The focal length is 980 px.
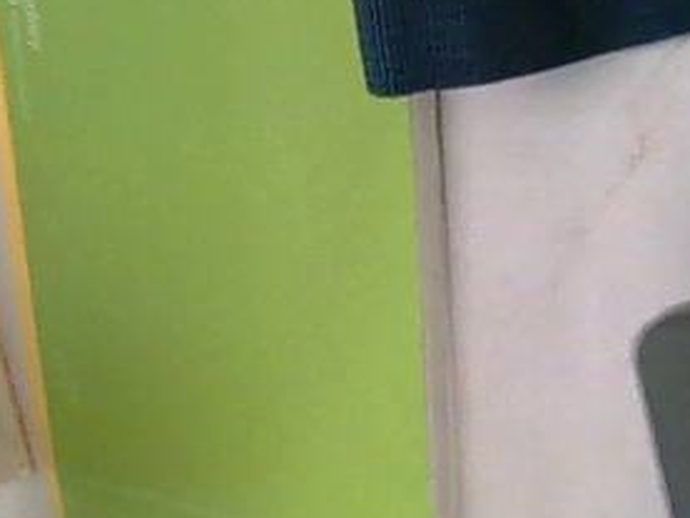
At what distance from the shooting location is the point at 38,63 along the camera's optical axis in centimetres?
28.4

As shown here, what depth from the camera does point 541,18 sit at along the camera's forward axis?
0.547 feet

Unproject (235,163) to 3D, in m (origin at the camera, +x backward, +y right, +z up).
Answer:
(-0.239, -0.025, 0.022)

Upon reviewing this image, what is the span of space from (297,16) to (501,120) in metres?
0.056

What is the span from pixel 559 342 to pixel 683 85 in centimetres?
5.4

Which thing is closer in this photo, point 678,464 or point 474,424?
point 678,464

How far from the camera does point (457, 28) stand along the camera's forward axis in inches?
6.48

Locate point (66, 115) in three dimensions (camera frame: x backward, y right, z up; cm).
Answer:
(-28.0, -7.3, 3.7)

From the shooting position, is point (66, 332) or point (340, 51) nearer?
point (340, 51)

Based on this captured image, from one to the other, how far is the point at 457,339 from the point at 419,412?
0.019 metres

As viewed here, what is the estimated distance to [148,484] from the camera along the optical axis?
0.918ft

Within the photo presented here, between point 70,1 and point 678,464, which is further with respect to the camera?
point 70,1

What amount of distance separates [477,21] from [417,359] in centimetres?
7.7

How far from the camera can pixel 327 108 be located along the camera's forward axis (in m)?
0.218

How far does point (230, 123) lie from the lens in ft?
0.783

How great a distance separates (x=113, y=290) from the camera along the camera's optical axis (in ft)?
0.910

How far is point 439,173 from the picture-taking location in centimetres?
20.2

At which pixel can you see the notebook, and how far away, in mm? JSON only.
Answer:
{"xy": [232, 245], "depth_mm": 244}
